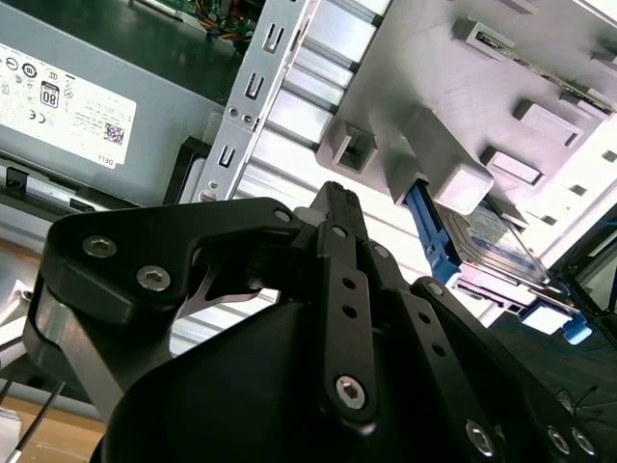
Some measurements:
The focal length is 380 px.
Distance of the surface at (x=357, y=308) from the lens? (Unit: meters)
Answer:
approx. 0.087 m
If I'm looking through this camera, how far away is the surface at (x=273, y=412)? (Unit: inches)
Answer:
approx. 2.5 in
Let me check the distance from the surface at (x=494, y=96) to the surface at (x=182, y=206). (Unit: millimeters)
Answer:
approx. 320 mm
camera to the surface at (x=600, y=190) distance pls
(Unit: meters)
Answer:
approx. 0.378 m
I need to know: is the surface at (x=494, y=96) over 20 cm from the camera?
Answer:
yes
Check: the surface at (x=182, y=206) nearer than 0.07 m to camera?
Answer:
no
